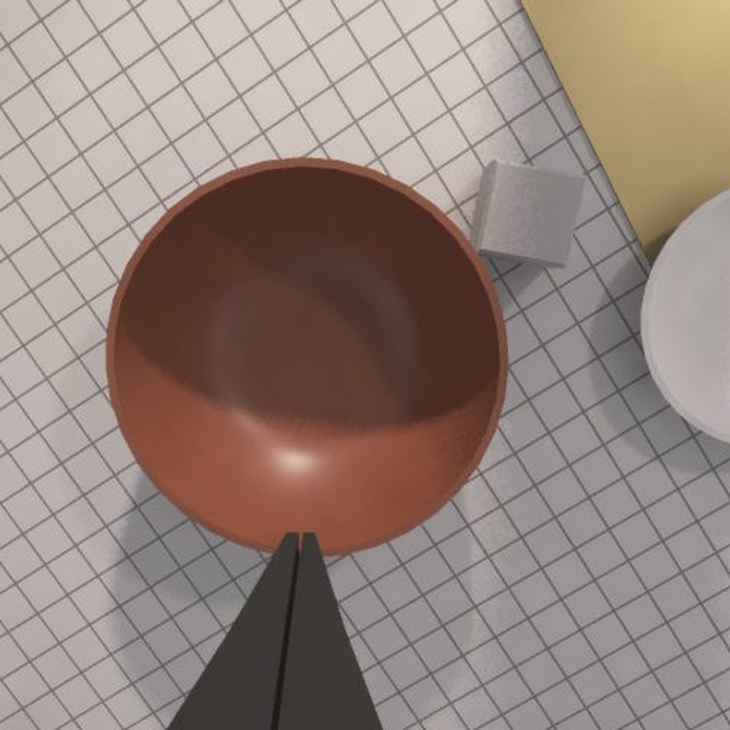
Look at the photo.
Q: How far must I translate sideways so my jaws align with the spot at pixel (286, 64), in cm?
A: Left: 1.4 centimeters
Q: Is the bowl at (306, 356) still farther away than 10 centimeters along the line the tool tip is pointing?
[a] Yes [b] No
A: a
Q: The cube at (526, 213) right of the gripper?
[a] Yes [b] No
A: a
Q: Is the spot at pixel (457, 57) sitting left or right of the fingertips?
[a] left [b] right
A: b
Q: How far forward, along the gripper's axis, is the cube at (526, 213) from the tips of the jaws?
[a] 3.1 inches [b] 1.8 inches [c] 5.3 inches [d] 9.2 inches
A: c
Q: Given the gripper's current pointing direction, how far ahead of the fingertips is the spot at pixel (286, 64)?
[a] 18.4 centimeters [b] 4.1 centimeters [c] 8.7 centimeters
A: a
